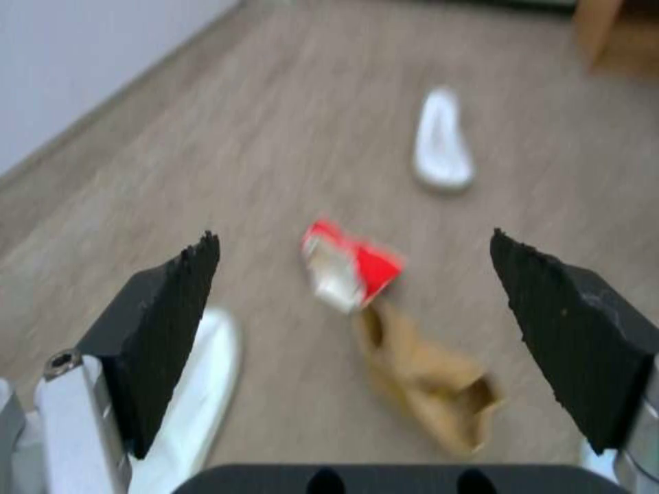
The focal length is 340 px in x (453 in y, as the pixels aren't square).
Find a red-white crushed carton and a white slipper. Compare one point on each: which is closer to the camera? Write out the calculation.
Red-white crushed carton: at (351, 268), depth ≈ 46.3 cm
White slipper: at (443, 158), depth ≈ 64.7 cm
Comparison: 46.3 < 64.7
Closer to the camera: red-white crushed carton
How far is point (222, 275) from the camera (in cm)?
53.3
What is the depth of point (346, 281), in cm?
48.6
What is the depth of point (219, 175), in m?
0.673
